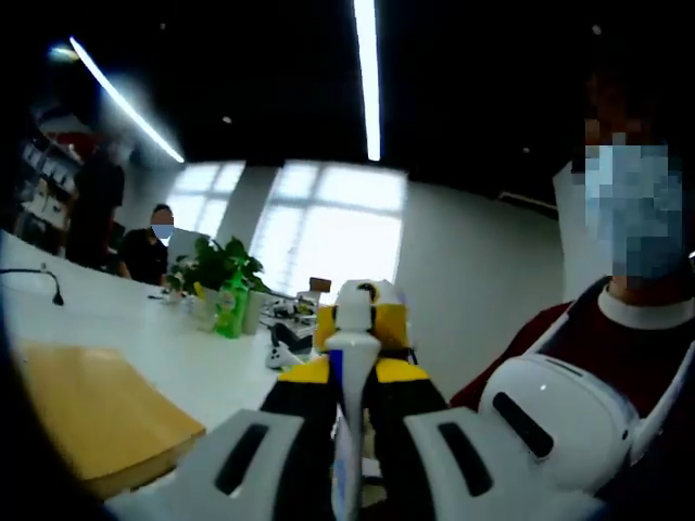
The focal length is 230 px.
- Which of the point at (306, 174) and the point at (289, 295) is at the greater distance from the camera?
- The point at (306, 174) lies farther out.
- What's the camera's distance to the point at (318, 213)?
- Somewhere near 8.7 ft.
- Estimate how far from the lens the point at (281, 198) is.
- Close to 9.1 ft.
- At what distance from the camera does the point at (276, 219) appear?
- Roughly 8.9 ft.
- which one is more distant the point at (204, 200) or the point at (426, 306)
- Looks like the point at (204, 200).
